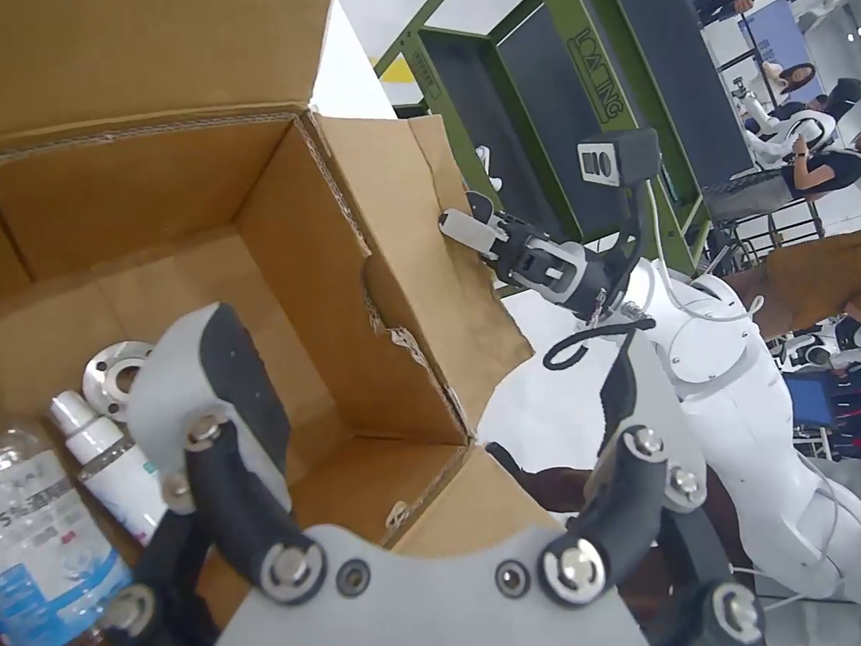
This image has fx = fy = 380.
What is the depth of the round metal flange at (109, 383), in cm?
25.0
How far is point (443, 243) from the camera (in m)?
0.288
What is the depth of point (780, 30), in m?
3.223
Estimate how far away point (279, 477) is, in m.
0.085
